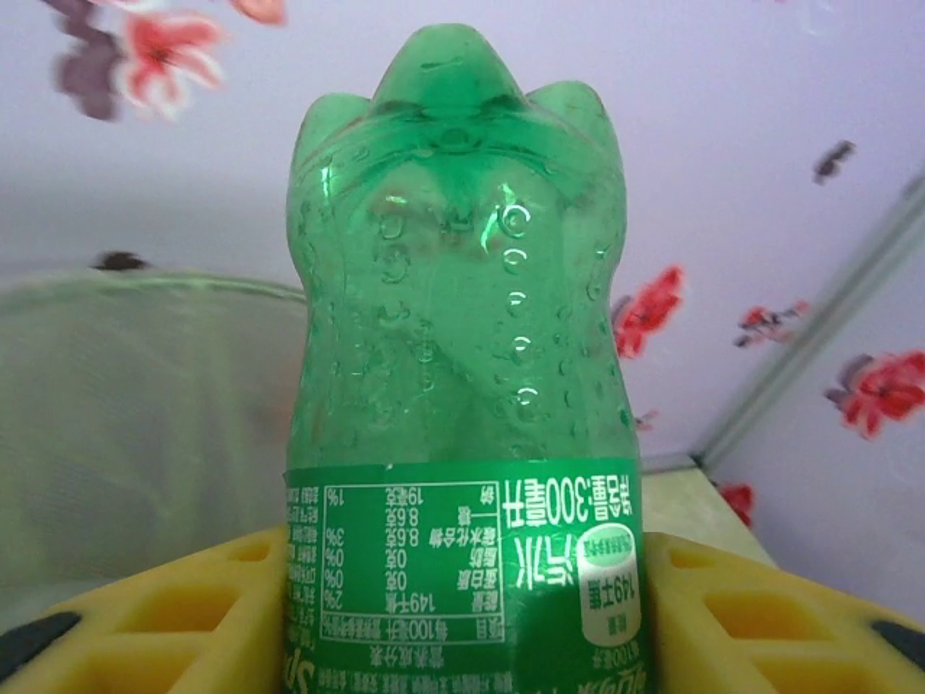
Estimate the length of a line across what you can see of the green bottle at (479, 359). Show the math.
Physical size: about 4.8 cm
Edge pixels: (305, 359), (616, 359)
Apparent size = 616 - 305 = 311 px
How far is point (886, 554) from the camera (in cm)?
64.0
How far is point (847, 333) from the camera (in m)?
0.680
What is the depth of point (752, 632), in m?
0.071
